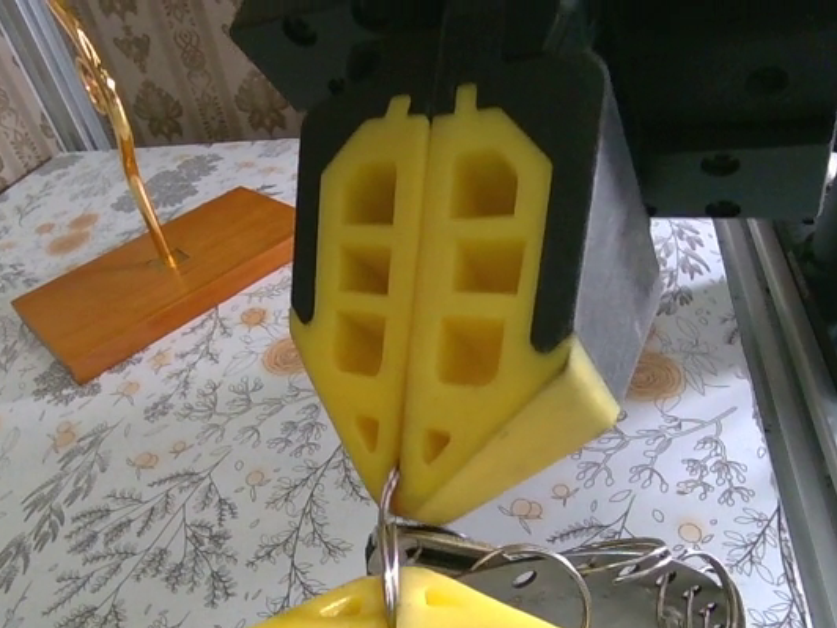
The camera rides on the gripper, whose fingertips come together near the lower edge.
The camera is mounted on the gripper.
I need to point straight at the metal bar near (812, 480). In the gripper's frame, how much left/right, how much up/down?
right by 186mm; down by 85mm
